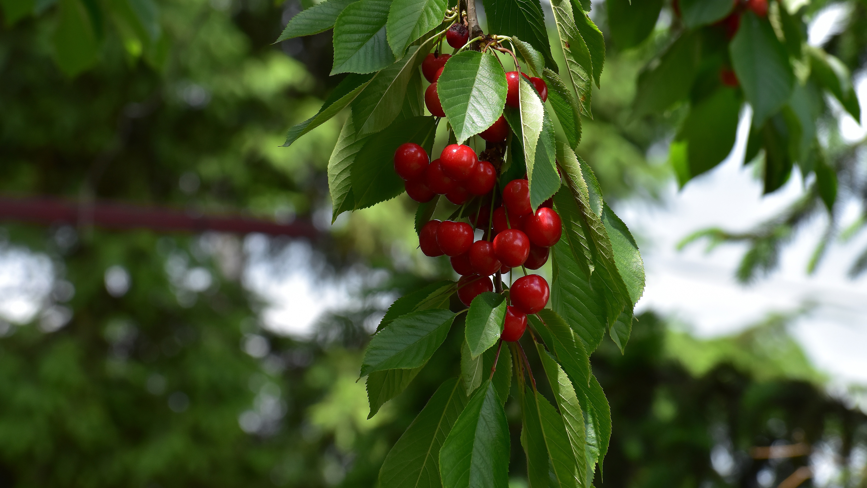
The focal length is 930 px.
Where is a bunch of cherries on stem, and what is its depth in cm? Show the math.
Location: (497, 222)
Endpoints: (412, 142), (544, 307)
Span in the image = √((544 − 412)² + (307 − 142)²) = 211 px
Real span ≈ 9.8 cm
Distance from the camera = focal length × real span ÷ span in the image = 930 × 9.8 ÷ 211 = 43.2 cm
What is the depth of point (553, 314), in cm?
43.1
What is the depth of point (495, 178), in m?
0.44
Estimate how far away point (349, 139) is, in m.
0.46
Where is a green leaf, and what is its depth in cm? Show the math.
Location: (761, 66)
Endpoints: (748, 10), (772, 114)
Span in the image = √((772 − 748)² + (114 − 10)²) = 107 px
Real span ≈ 7.5 cm
Distance from the camera = focal length × real span ÷ span in the image = 930 × 7.5 ÷ 107 = 65.2 cm
